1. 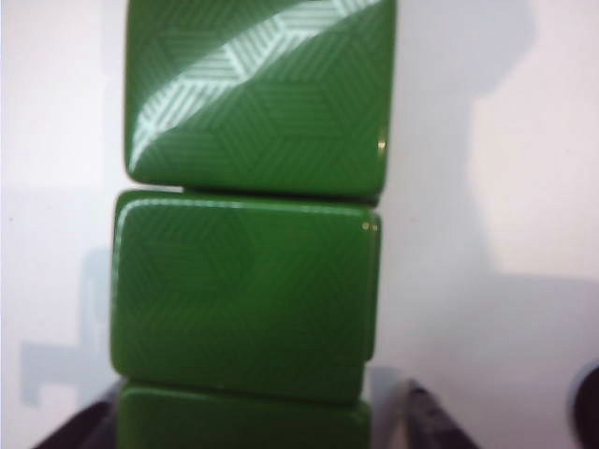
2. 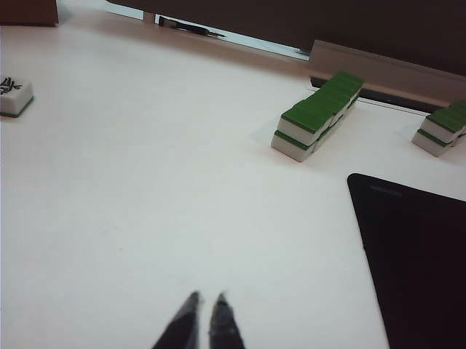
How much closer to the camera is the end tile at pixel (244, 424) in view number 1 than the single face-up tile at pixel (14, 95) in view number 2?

0.249 m

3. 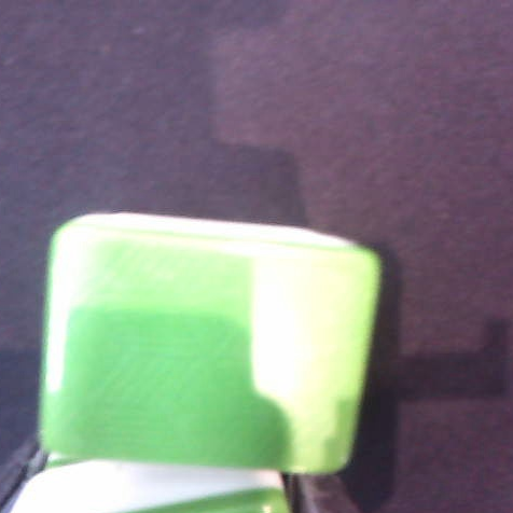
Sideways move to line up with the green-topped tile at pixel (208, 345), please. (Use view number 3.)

Right by 0.008 m

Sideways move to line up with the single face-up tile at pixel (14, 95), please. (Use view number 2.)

Left by 0.209 m

